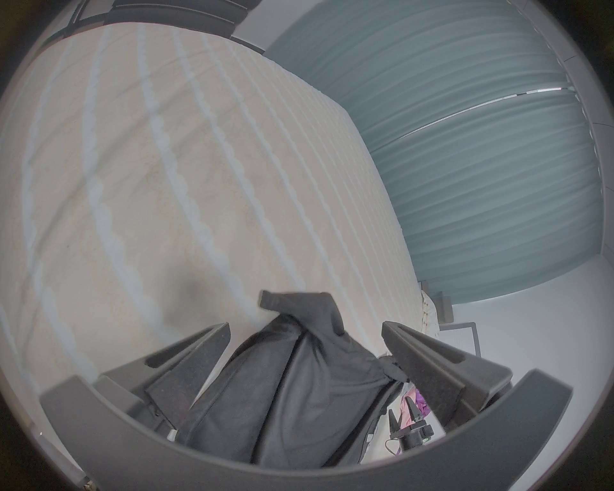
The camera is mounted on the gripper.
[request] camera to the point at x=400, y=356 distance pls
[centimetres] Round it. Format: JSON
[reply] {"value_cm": 6}
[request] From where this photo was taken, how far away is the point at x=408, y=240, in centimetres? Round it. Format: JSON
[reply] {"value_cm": 136}
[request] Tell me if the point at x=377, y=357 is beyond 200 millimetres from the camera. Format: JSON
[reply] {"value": true}
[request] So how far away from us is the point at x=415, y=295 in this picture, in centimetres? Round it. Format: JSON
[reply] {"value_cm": 91}
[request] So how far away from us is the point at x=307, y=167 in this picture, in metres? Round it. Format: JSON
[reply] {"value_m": 0.31}
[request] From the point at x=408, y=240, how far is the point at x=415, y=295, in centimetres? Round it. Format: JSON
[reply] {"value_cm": 62}
